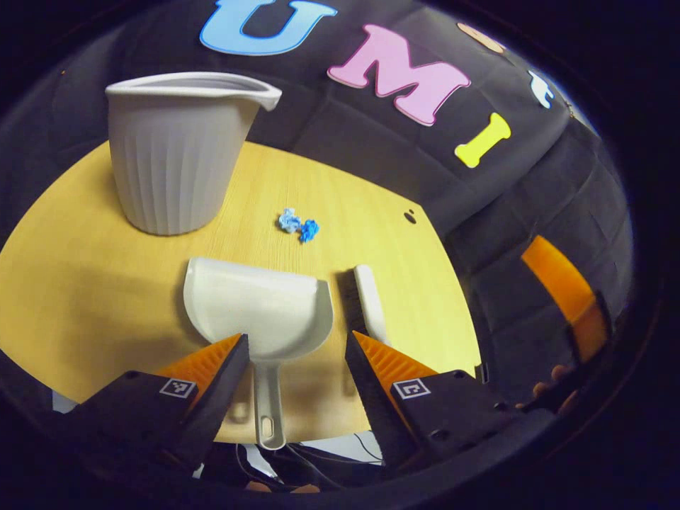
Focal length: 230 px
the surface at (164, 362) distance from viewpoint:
13 cm.
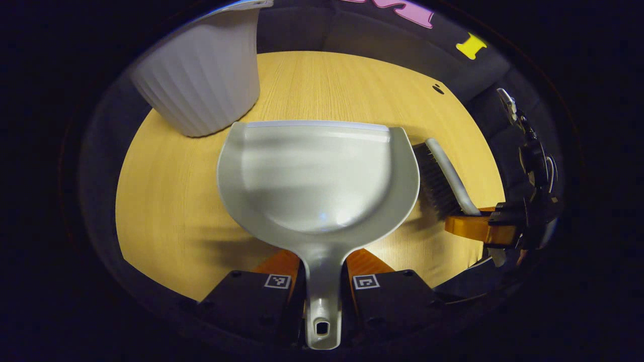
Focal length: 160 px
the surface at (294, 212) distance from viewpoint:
14 cm.
